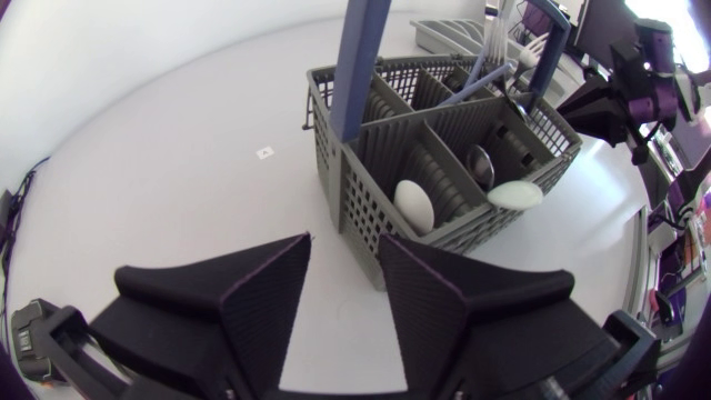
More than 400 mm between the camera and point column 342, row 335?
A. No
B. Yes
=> A. No
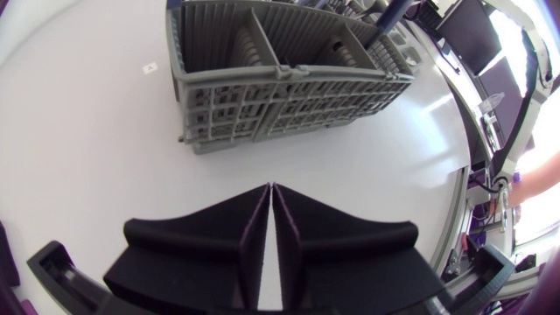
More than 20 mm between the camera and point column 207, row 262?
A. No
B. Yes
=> B. Yes
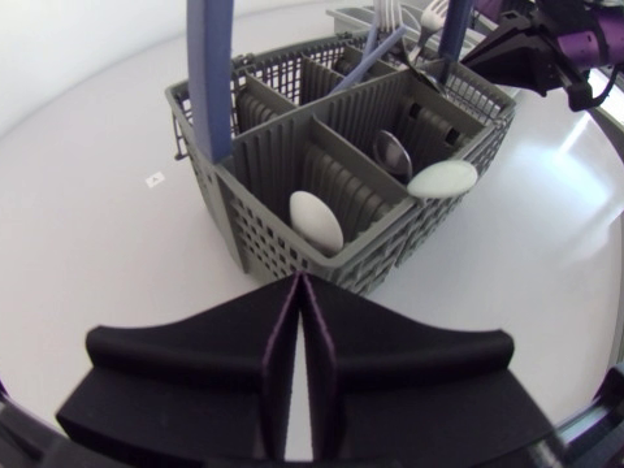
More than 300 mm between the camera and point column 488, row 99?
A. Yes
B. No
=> B. No
